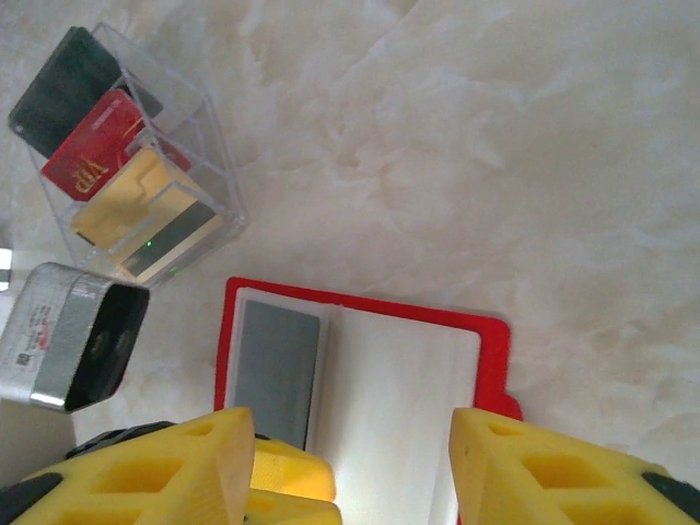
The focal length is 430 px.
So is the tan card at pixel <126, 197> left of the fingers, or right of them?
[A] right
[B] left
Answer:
B
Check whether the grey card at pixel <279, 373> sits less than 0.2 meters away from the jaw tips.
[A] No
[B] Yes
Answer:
B
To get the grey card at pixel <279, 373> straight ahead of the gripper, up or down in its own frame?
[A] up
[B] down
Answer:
B
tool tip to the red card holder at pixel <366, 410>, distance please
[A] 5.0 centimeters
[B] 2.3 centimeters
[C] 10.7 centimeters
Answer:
C
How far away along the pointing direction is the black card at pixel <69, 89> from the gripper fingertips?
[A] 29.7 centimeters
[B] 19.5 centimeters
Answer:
B
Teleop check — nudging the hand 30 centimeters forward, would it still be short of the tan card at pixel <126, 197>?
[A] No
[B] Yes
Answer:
A
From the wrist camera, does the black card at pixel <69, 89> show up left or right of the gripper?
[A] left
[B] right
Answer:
A
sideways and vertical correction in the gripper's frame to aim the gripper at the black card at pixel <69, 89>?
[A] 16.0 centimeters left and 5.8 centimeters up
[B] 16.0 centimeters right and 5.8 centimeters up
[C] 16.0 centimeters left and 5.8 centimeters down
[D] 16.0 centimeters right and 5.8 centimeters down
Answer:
A
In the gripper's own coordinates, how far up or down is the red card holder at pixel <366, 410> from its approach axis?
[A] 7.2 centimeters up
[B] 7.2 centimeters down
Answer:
B
